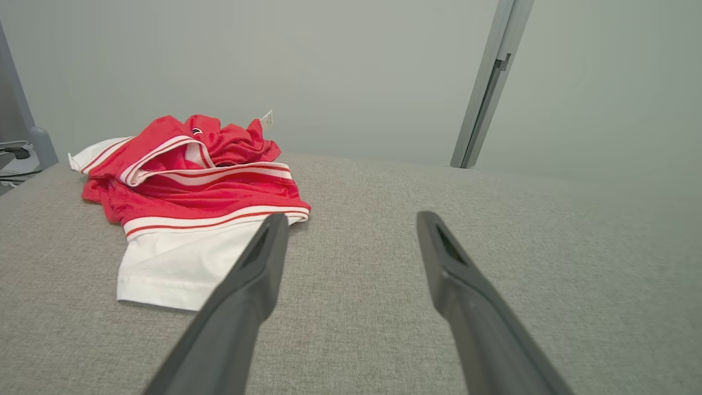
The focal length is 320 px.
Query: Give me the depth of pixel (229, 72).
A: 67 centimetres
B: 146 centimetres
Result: A
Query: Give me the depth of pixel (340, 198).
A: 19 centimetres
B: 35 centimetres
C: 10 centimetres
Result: B
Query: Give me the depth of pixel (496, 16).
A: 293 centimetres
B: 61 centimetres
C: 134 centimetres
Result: B
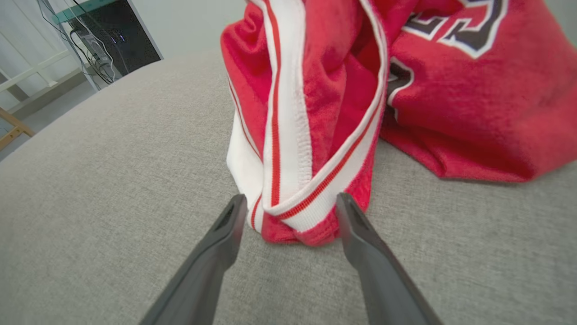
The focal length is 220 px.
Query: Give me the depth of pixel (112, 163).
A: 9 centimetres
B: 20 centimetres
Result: B
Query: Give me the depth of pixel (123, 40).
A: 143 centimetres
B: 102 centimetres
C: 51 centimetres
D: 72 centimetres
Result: A
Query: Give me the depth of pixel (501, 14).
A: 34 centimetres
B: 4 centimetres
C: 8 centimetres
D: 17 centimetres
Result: C
